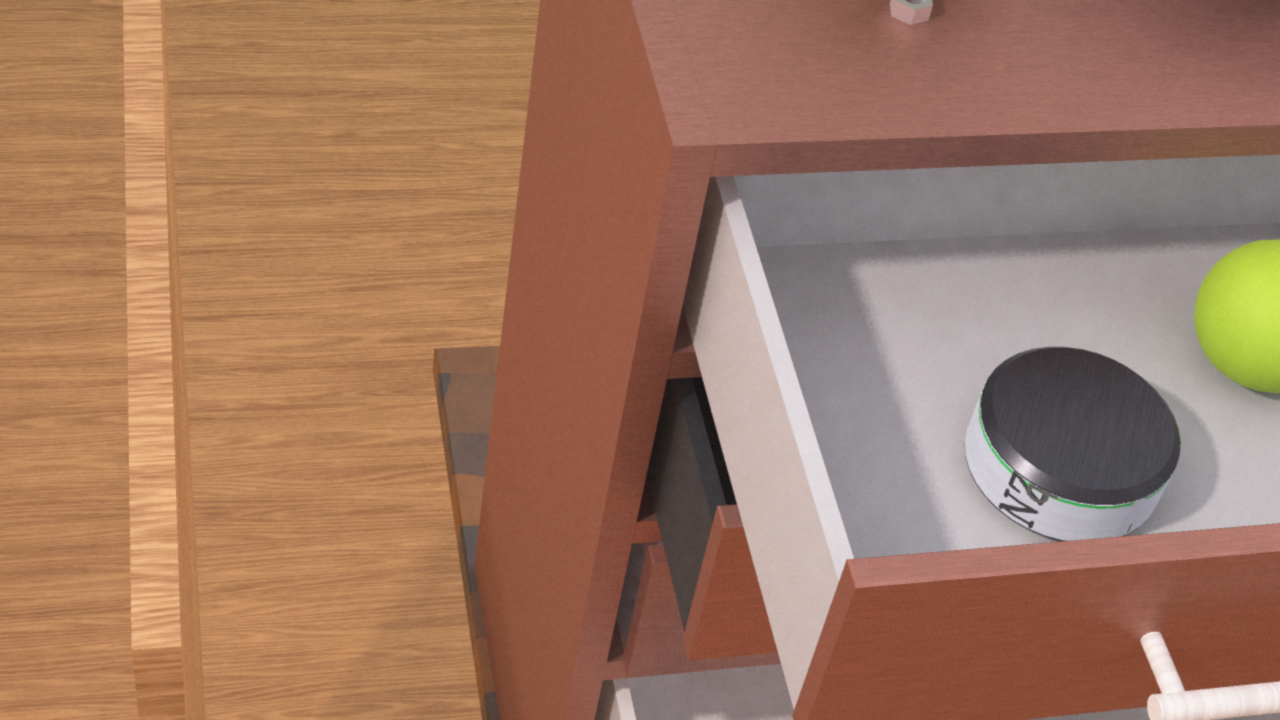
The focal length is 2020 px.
Comparing how far the point at (445, 549) and the point at (989, 502) are from the camera, the farther is the point at (445, 549).
The Euclidean distance from the can at pixel (1071, 444) to the point at (445, 549) measures 1.781 metres.
Measured point to point, the point at (1250, 609) and the point at (458, 634) are 1.791 metres apart.
Seen from the camera, the can at pixel (1071, 444) lies at a depth of 0.827 metres.
